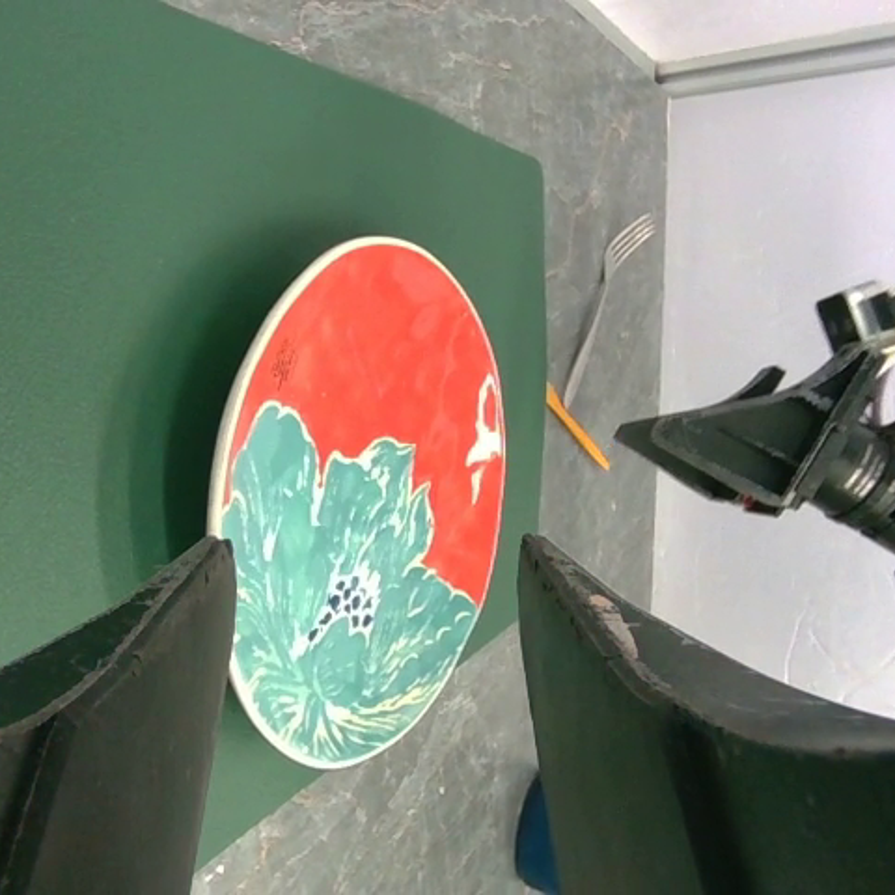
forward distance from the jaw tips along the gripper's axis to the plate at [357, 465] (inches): 5.2
